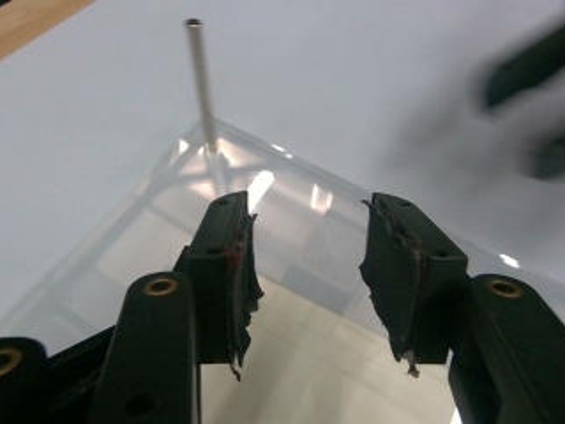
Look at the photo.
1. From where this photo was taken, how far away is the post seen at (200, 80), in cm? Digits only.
23.0
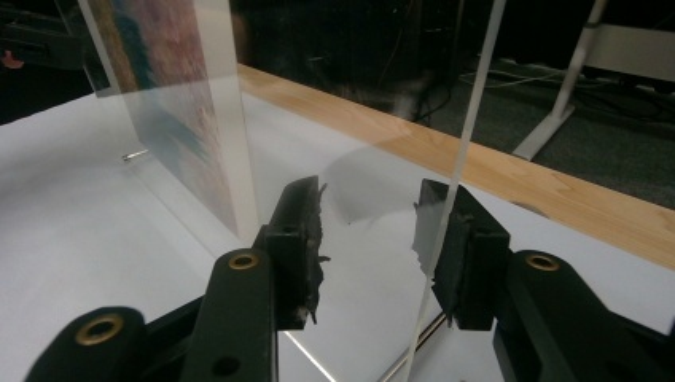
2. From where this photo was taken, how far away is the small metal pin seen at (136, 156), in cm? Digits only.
36.2
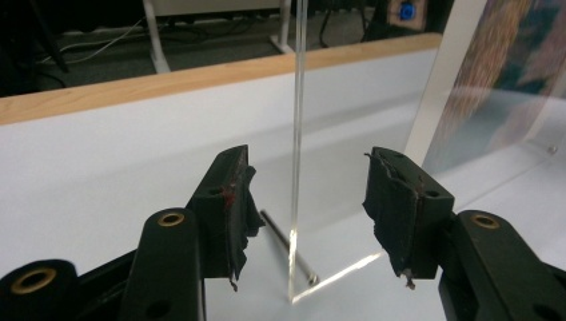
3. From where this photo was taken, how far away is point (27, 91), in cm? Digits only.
123.5
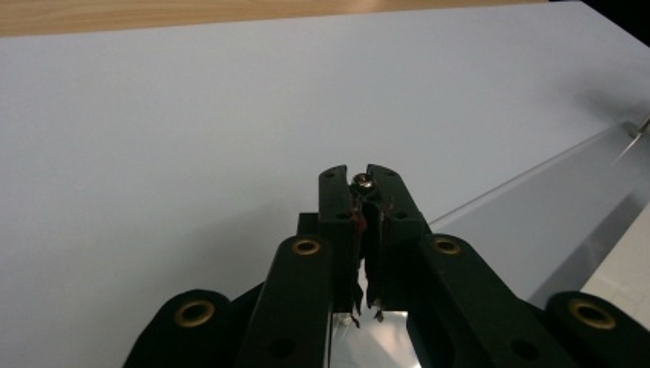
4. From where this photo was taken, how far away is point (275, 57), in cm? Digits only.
21.4
